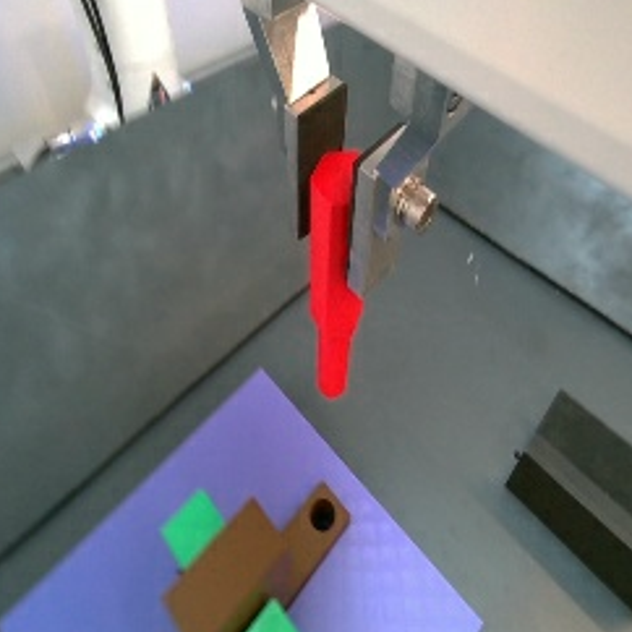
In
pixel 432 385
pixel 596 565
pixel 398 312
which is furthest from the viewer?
pixel 398 312

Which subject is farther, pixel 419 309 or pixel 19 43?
pixel 19 43

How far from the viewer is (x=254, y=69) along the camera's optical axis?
47.5 centimetres

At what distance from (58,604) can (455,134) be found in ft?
1.977

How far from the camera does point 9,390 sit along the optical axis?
0.342m

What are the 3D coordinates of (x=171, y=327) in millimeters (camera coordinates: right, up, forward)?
(-149, -9, 418)

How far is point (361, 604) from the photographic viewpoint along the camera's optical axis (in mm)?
275

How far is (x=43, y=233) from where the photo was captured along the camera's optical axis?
35.9cm

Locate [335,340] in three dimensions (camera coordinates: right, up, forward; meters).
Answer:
(0.008, -0.008, 0.178)

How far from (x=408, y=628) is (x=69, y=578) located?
0.771 ft

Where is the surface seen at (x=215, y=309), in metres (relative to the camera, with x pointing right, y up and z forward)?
(-0.109, 0.005, 0.444)

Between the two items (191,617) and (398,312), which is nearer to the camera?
(191,617)

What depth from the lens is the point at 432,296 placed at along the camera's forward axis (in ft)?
1.672

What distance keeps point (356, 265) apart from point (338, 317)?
0.033m

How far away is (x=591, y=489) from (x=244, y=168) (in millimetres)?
424

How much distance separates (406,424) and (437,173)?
0.319m

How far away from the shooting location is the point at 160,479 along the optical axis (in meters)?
0.320

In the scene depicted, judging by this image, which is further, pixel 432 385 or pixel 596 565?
pixel 432 385

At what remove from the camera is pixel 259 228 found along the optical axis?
0.474 metres

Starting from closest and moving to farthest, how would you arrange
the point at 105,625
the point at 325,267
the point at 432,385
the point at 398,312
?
the point at 325,267, the point at 105,625, the point at 432,385, the point at 398,312

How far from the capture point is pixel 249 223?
46.8 cm

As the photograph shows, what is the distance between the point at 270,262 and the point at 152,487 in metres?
0.233

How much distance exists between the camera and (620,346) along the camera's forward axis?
471 mm
